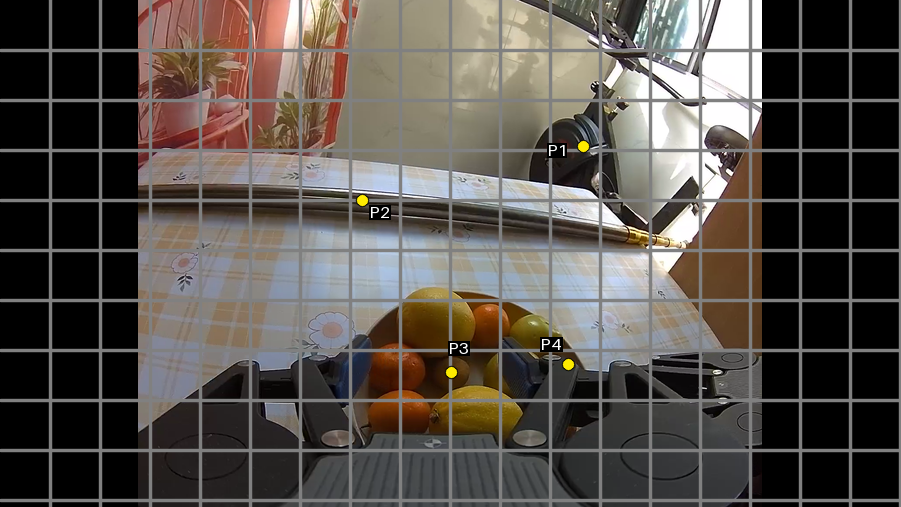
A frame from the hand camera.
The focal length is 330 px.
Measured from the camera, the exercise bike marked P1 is 119.3 cm away.
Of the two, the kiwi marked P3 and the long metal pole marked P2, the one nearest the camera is the kiwi.
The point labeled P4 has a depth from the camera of 9.6 cm.
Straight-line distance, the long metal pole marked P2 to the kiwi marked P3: 23.3 cm.
